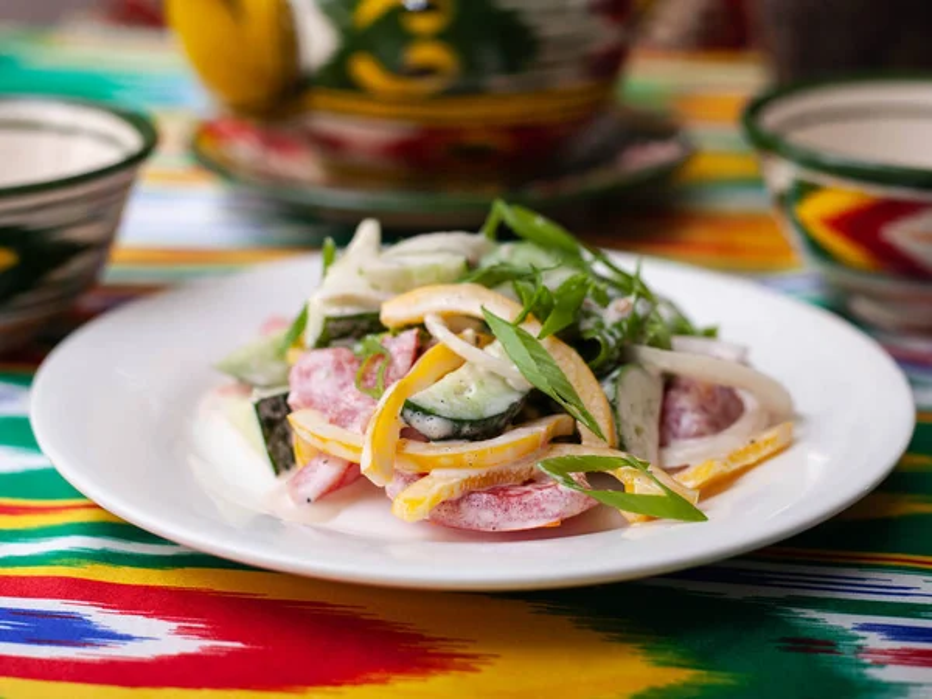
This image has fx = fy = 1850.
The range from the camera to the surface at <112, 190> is 57.9cm.
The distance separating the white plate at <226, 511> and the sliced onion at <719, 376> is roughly 13.9cm.
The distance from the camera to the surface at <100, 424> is 49.8cm.
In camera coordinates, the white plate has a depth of 45.9cm.
